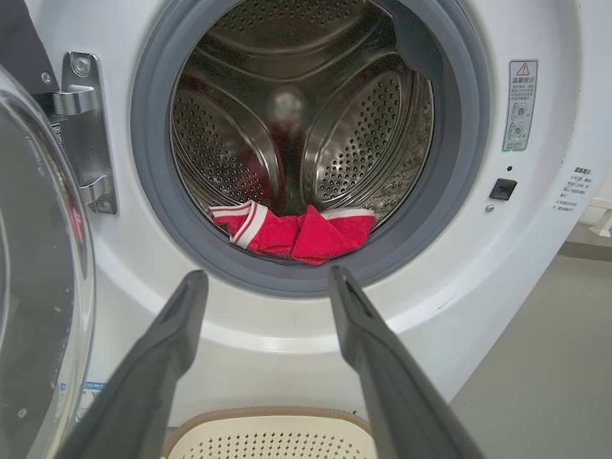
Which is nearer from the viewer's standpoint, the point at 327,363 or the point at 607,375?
the point at 327,363

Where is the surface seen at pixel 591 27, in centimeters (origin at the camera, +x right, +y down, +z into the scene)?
(22.2, -15.7, 24.6)

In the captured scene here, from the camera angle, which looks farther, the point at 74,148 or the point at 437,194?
the point at 437,194

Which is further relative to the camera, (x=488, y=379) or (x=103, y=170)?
(x=488, y=379)

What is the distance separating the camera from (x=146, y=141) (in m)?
0.255

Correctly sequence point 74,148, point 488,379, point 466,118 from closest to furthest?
point 74,148 < point 466,118 < point 488,379

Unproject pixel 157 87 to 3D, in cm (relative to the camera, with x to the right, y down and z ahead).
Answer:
(-11.7, -11.3, 23.4)

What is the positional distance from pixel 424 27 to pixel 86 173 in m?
0.312

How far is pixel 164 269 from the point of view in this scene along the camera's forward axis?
0.327 metres

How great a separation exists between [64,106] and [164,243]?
151 mm

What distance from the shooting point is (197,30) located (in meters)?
0.220

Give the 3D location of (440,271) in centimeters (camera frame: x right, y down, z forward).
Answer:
(15.4, 4.9, 38.0)

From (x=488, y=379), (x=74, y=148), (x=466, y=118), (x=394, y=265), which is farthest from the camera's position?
(x=488, y=379)

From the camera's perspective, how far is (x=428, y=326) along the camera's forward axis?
0.399 metres

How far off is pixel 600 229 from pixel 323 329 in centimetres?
135.5

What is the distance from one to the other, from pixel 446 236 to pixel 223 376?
0.323 metres

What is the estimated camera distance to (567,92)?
0.913 ft

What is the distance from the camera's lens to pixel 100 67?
223mm

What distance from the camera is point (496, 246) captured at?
0.363m

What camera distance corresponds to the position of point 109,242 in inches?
11.79

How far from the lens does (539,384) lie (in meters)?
0.728

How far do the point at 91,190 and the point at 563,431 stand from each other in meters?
0.888

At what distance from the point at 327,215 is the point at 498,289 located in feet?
0.702
